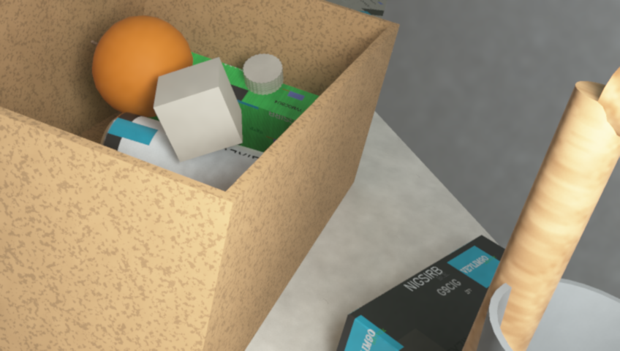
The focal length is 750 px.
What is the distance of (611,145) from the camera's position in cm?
25.2

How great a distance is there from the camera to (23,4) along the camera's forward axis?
56.6 cm

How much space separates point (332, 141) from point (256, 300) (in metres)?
0.137

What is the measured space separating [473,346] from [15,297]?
0.268 m

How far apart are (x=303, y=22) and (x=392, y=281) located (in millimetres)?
258

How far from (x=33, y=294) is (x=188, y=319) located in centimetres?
9.8

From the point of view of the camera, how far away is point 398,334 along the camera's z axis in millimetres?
472

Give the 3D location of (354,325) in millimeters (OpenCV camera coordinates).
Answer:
(28, 96, 477)

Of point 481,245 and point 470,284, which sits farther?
point 481,245

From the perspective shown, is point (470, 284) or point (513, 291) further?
point (470, 284)

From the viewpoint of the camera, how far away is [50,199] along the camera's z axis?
39.1 cm

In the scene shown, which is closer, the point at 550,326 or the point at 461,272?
the point at 550,326

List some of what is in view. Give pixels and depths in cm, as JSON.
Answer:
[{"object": "cap", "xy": [263, 74], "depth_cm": 65.9}, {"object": "cube", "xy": [198, 110], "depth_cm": 51.1}]

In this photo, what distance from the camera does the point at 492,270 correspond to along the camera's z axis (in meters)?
0.562

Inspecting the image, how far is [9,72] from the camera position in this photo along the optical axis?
57.8 centimetres

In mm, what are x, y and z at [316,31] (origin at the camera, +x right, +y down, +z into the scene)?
(6, -136, 704)

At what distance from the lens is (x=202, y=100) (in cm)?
50.7

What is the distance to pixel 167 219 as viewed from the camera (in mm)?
372
